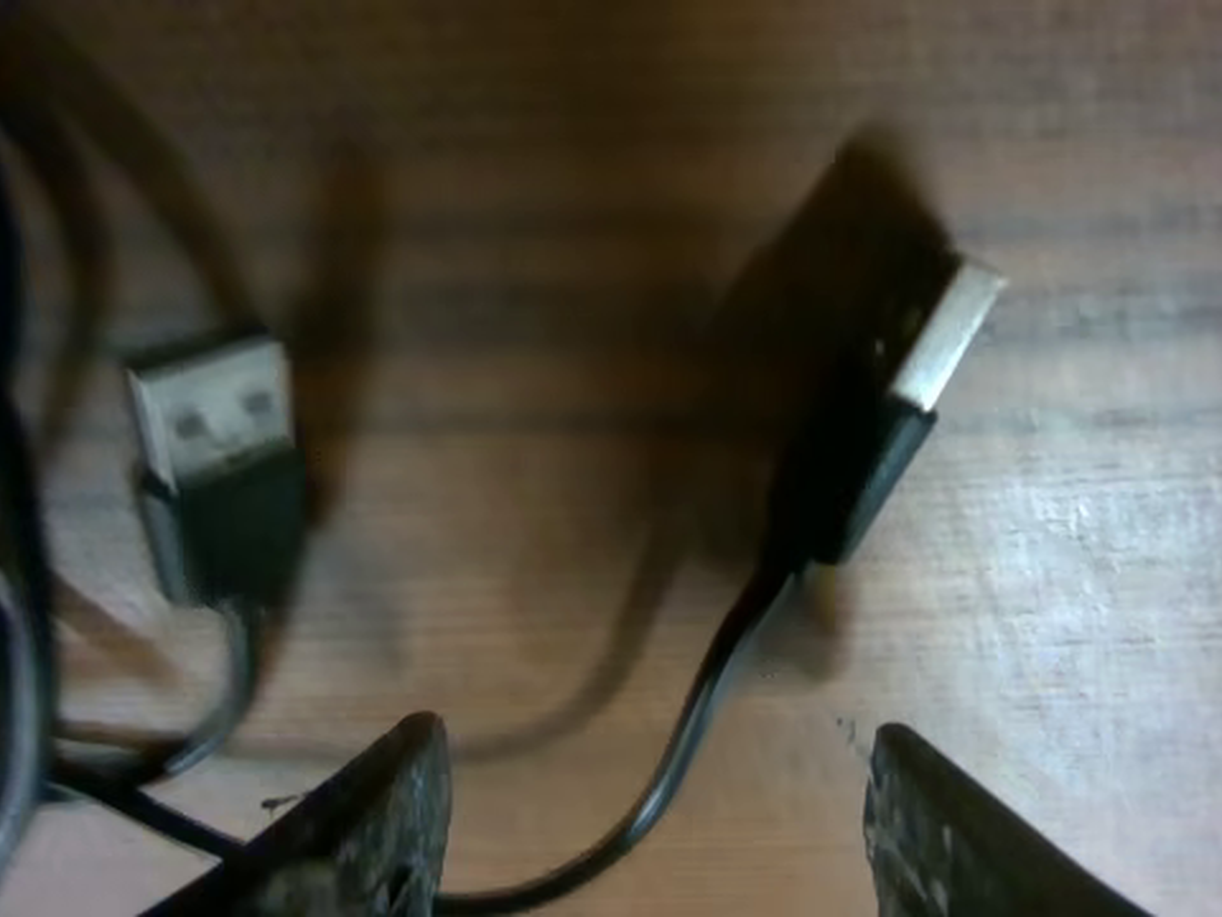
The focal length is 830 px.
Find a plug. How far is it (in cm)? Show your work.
Location: (210, 398)
Endpoints: (139, 479), (301, 465)
Size in the image = √((301 - 139)² + (479 - 465)²) = 163 px
Real size ≈ 1.7 cm
Distance = focal length × real size / size in the image = 830 × 1.7 / 163 = 8.7 cm
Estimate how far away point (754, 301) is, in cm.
7.9
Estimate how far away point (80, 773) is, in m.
0.12
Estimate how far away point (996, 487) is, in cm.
8.9
